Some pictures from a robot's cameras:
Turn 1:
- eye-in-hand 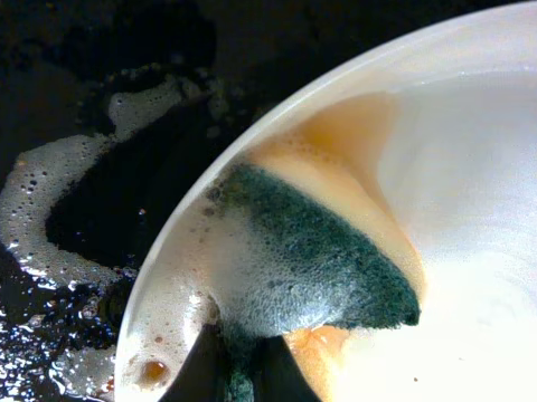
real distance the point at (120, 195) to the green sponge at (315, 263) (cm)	4.8
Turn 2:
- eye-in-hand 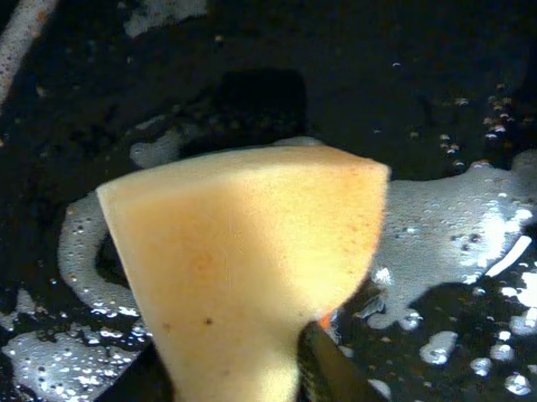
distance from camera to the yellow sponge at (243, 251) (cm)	7.6
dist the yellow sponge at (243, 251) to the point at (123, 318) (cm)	5.2
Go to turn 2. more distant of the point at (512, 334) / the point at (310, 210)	point at (512, 334)
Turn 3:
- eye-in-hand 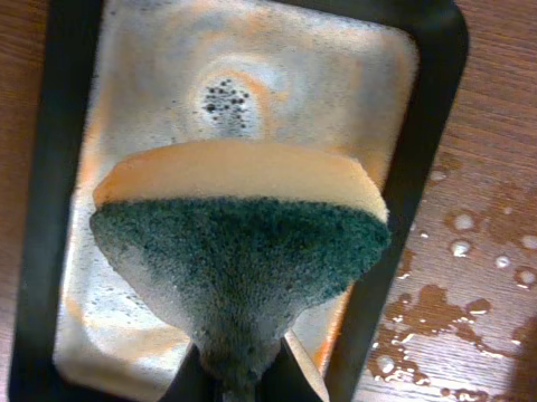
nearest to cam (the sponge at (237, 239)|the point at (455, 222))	sponge at (237, 239)
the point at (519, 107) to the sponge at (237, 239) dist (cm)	21.4
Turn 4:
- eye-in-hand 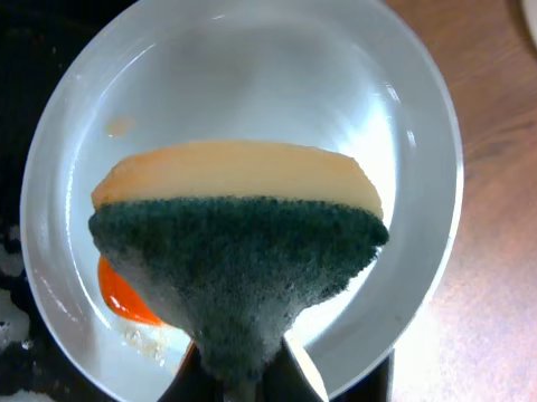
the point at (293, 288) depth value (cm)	6.9
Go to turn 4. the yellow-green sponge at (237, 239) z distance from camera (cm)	6.2
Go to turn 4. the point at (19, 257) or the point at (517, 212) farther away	point at (517, 212)
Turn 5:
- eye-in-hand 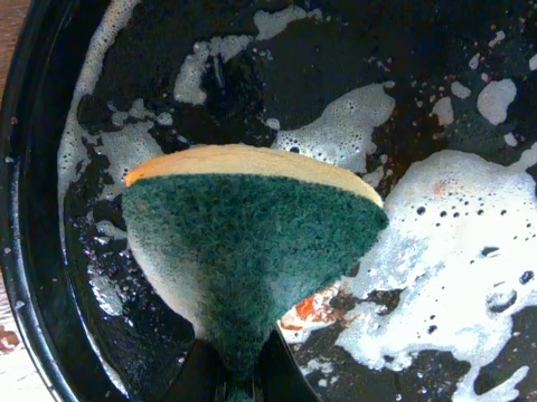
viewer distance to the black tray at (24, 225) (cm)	12.8
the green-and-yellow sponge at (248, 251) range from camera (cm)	7.1
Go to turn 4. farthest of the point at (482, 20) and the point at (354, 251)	point at (482, 20)
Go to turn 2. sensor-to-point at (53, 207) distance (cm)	9.5
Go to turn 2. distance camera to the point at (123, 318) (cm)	10.3
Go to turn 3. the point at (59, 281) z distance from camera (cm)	22.4
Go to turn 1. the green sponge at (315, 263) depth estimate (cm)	7.9
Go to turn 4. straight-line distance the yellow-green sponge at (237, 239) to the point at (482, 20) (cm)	29.7
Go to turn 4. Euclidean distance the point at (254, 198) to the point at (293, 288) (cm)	2.0
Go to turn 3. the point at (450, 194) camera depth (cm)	21.8
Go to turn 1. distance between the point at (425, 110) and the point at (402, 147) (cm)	1.0
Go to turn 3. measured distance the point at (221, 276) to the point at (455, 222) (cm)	19.6
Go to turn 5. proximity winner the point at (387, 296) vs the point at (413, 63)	point at (413, 63)
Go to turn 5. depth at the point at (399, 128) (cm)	15.5
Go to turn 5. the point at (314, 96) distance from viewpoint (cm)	14.6
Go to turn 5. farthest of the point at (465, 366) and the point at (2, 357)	point at (465, 366)
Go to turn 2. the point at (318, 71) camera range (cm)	9.2
